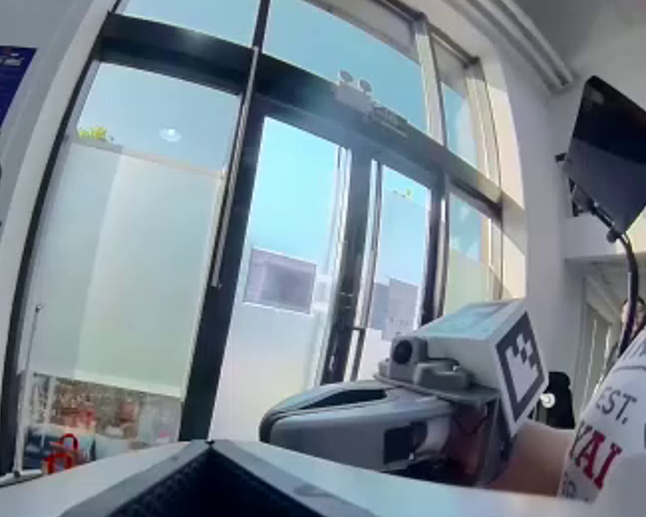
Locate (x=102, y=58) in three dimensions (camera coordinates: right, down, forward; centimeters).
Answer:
(-118.0, -127.5, 131.7)

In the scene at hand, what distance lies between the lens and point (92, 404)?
3.815 ft

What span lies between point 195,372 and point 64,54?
1726 millimetres

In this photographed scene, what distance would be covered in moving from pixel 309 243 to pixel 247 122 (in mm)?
809

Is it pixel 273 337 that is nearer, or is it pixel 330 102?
pixel 273 337

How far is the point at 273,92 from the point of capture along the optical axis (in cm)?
181.3

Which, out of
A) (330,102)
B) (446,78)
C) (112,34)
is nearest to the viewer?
(112,34)

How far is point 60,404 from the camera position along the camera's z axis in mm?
1093

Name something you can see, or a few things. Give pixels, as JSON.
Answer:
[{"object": "window", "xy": [136, 287]}]

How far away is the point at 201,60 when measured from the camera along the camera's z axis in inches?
61.75

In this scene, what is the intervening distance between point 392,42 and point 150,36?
212.5 centimetres

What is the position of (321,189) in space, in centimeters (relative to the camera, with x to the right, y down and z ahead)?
(-0.3, -43.7, 197.3)

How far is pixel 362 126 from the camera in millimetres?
2172

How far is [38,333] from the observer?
98.5 centimetres

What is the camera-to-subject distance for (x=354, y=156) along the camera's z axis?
214.0 centimetres

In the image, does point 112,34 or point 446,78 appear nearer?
point 112,34

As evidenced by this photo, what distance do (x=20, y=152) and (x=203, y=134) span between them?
1020 millimetres

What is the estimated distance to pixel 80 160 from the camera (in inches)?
47.61
